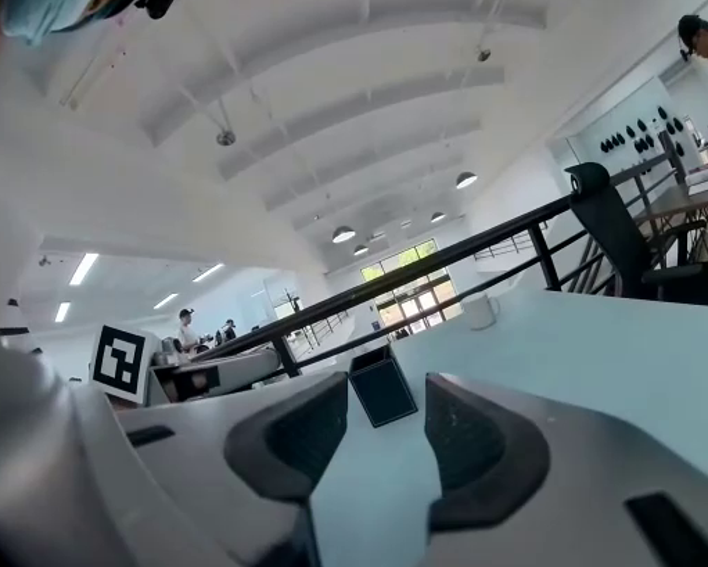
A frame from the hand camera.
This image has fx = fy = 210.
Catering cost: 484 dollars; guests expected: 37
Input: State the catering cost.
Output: 484 dollars
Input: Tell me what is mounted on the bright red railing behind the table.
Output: The railing is black, not red.
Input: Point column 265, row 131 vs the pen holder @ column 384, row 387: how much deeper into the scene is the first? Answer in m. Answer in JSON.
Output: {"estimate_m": 2.39}
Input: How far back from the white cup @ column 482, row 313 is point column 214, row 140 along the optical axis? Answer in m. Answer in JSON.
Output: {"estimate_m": 1.96}
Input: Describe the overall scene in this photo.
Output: A gripper with two dark jaws reaches over a pale table holding a dark open-topped container and a white mug. Beyond a black railing is a bright, open indoor space with a high white ceiling, hanging lamps and large windows. A few people are visible in the background, and the view is tilted.
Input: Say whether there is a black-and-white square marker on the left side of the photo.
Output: Yes, a black-and-white square marker is on the left side.
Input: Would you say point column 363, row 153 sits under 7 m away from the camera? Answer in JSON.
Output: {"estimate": true}
